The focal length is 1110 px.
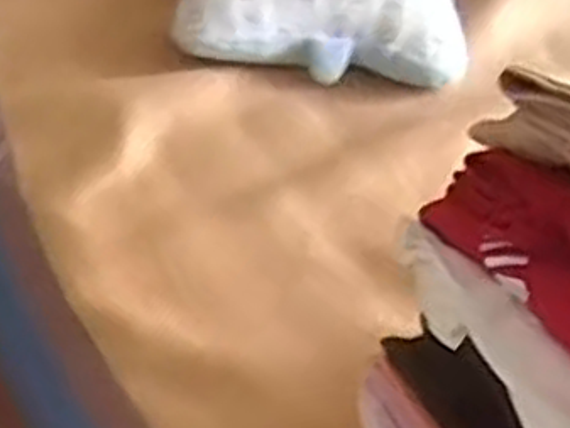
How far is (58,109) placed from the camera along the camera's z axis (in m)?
1.28

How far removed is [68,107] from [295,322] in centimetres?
39.9

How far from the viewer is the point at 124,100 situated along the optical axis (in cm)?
131.5

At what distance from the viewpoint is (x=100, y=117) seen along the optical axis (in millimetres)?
1290

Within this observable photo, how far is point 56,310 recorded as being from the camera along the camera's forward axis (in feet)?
3.63

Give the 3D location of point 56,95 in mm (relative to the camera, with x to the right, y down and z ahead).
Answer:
(-269, -139, 1298)

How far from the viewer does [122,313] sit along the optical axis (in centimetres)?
109.8

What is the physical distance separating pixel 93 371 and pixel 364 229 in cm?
34.5

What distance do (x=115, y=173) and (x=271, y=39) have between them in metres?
0.27

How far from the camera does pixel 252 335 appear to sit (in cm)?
109.1

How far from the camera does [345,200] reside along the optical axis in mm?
1263

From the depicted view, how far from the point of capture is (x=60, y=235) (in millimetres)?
1145

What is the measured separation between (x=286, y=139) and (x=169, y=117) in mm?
143

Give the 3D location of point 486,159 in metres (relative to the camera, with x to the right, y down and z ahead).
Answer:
(0.137, -0.037, 0.786)

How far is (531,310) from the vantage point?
0.76m

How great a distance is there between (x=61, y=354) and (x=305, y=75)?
0.49m

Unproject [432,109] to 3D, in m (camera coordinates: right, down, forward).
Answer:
(0.178, -0.128, 1.394)
